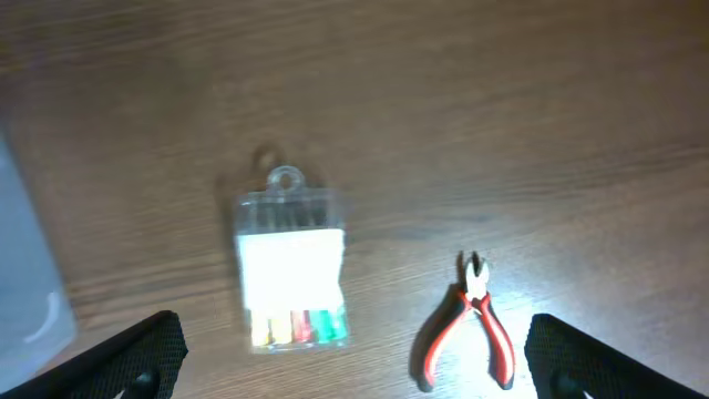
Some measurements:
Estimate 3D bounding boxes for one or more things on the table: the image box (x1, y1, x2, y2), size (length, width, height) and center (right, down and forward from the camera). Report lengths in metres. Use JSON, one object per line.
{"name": "clear plastic case", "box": [234, 166, 349, 352], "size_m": [0.132, 0.074, 0.033], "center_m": [-0.043, 0.045, 0.247]}

